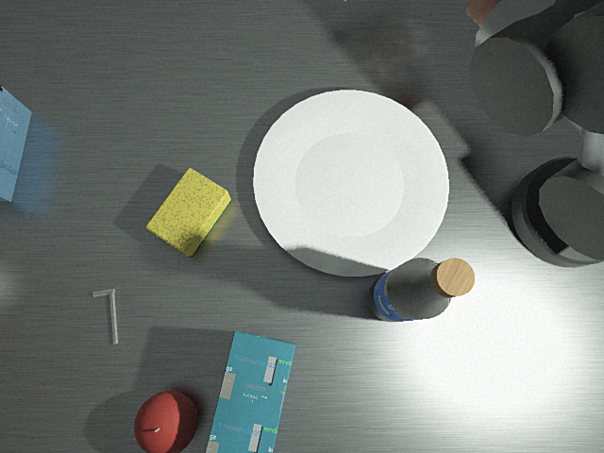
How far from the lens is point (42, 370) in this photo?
0.550 meters

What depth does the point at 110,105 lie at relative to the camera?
2.066 ft

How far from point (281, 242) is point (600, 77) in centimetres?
36.2

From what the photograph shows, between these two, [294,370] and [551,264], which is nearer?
[294,370]

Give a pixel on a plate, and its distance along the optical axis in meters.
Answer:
(351,183), 0.609 meters

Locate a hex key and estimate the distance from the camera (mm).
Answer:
(112, 310), 562 mm

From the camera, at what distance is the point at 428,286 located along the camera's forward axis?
0.379 meters

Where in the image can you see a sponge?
(190, 212)

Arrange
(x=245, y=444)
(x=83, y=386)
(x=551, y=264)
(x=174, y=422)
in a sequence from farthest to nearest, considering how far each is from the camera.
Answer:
(x=551, y=264) > (x=83, y=386) > (x=174, y=422) > (x=245, y=444)

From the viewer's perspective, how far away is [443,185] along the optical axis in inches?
23.33

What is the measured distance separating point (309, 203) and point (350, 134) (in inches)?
4.47

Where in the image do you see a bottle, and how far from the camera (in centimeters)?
[420, 289], 40.0 centimeters

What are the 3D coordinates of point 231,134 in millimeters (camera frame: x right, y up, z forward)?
(-96, 126, 625)

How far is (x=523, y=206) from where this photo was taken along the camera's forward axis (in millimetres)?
578

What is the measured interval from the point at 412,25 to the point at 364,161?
22.8cm

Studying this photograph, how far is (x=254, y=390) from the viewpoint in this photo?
1.531ft

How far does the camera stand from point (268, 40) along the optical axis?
0.659 meters

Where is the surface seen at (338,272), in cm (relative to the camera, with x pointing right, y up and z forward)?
(4.5, -5.6, 56.2)

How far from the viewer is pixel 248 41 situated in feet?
2.157

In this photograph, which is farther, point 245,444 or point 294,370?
point 294,370

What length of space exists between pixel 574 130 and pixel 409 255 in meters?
0.308
